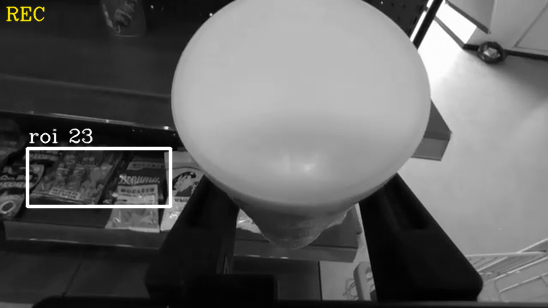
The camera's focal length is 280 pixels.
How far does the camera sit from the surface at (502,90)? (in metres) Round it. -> 2.5
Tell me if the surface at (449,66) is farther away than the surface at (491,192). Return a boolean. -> True
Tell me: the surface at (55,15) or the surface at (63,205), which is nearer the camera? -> surface at (55,15)
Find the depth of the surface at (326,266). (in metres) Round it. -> 1.2
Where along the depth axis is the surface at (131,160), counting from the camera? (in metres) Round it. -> 0.8
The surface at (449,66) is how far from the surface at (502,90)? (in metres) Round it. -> 0.5
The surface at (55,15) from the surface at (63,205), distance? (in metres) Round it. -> 0.4
